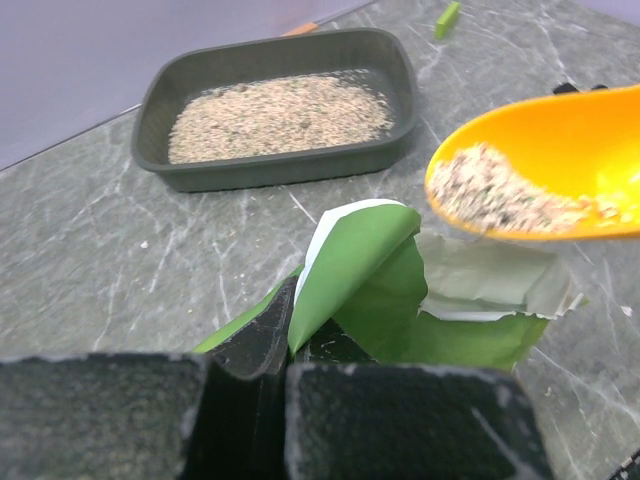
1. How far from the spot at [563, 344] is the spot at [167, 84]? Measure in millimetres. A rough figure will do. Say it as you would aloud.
five hundred ninety-one millimetres
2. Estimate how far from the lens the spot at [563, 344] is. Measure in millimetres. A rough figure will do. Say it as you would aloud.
three hundred forty-two millimetres
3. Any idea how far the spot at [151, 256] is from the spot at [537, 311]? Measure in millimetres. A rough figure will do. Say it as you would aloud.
four hundred six millimetres
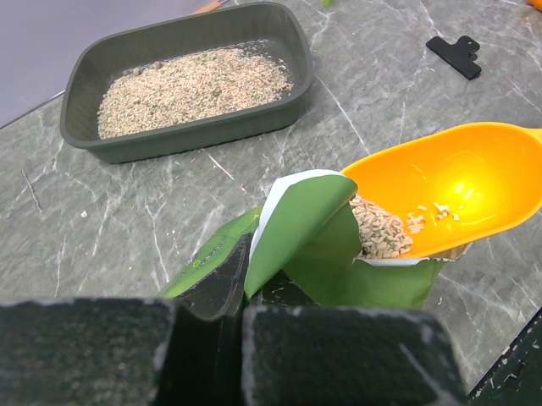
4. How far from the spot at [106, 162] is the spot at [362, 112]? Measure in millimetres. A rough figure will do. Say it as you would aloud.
three hundred seventy-seven millimetres
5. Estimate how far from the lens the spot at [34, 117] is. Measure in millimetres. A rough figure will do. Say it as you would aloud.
five hundred sixty-three millimetres
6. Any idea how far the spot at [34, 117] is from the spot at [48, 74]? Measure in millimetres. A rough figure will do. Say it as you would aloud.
ninety-one millimetres
